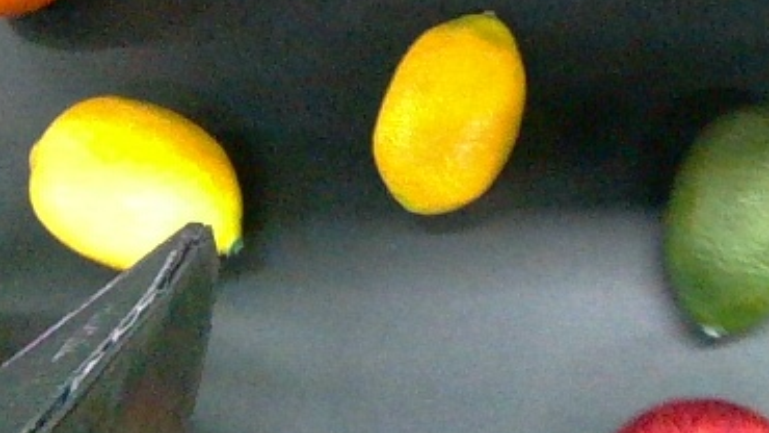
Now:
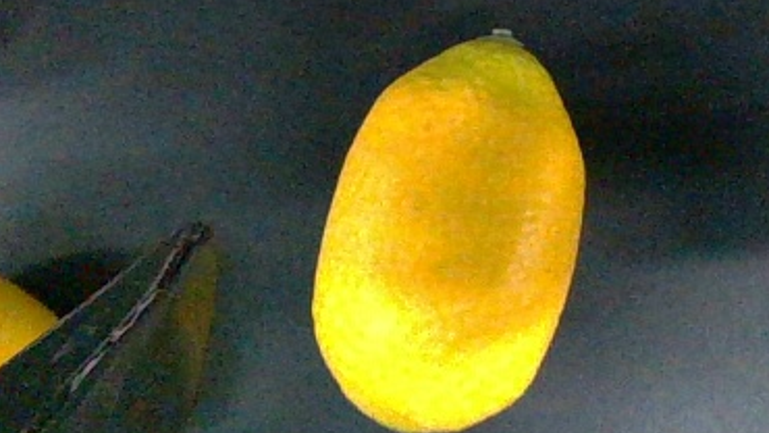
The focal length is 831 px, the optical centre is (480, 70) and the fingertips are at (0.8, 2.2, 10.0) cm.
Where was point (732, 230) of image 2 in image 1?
[603, 144]
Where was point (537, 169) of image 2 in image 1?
[500, 78]
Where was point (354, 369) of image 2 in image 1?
[389, 170]
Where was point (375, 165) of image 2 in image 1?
[412, 68]
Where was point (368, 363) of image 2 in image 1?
[397, 165]
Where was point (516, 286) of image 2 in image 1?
[481, 135]
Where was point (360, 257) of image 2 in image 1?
[399, 111]
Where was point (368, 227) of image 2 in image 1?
[406, 98]
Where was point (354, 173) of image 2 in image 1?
[400, 74]
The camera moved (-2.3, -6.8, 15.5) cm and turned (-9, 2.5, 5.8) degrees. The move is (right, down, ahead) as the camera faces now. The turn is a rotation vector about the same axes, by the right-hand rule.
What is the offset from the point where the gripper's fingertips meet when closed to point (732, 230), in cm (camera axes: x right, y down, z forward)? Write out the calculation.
Match in image 1: (603, 144)
Lens distortion: small
Without the rotation = (603, 144) rotated by (9, -2.5, -5.8) degrees = (566, 2)
Disparity in y = 2 - 230 = -228 px
Pixels from centre = 2 - 70 = -68 px
Depth = (focal length * move down - pixels from centre * move ahead) / disparity = (831 * (-6.8) - (-68) * 15.5) / (-228) = (-5650.8 - (-1054)) / (-228) = -4596.8 / (-228) = 20.2 cm
Right of the camera = (x - centre x) * depth / focal length = (732 - 480) * 20.2 / 831 = 6.1 cm
Down from the camera = (y - centre y) * depth / focal length = (230 - 70) * 20.2 / 831 = 3.9 cm
Offset = (right, down, depth) - fingertips = (6.1, 3.9, 20.2) - (0.8, 2.2, 10.0) = (5.3, 1.7, 10.2) cm
Between the fingers? no
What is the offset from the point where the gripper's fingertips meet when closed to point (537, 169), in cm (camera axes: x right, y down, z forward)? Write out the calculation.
Match in image 1: (500, 78)
Lens distortion: small
Without the rotation = (500, 78) rotated by (9, -2.5, -5.8) degrees = (458, -53)
Disparity in y = -53 - 169 = -222 px
Pixels from centre = -53 - 70 = -123 px
Depth = (focal length * move down - pixels from centre * move ahead) / disparity = (831 * (-6.8) - (-123) * 15.5) / (-222) = (-5650.8 - (-1906.5)) / (-222) = -3744.3 / (-222) = 16.9 cm
Right of the camera = (x - centre x) * depth / focal length = (537 - 480) * 16.9 / 831 = 1.2 cm
Down from the camera = (y - centre y) * depth / focal length = (169 - 70) * 16.9 / 831 = 2.0 cm
Offset = (right, down, depth) - fingertips = (1.2, 2.0, 16.9) - (0.8, 2.2, 10.0) = (0.4, -0.2, 6.9) cm
Between the fingers? no
